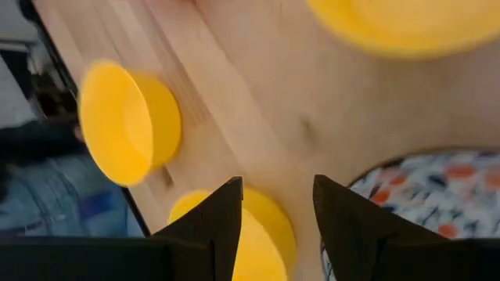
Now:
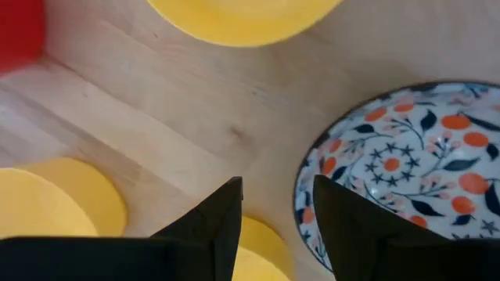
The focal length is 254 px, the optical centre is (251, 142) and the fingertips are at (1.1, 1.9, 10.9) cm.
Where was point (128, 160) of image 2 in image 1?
[203, 104]
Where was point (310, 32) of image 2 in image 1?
[427, 63]
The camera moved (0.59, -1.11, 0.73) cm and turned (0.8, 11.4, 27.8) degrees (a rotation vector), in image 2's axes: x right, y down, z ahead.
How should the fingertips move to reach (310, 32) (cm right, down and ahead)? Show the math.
In image 1: (427, 63)
Lens distortion: small, but the shift is too small to rely on once the turn is undone
Depth ≈ 14.9 cm
Right of the camera = (x − centre x) × depth ÷ focal length = (310 − 251) × 14.9 ÷ 254 = 3.5 cm
Down from the camera = (y − centre y) × depth ÷ focal length = (32 − 142) × 14.9 ÷ 254 = -6.5 cm
Offset = (right, down, depth) − fingertips = (3.5, -6.5, 14.9) − (1.1, 1.9, 10.9) = (2.4, -8.4, 4.0) cm
If I closed now, would that point be between the fingertips? no
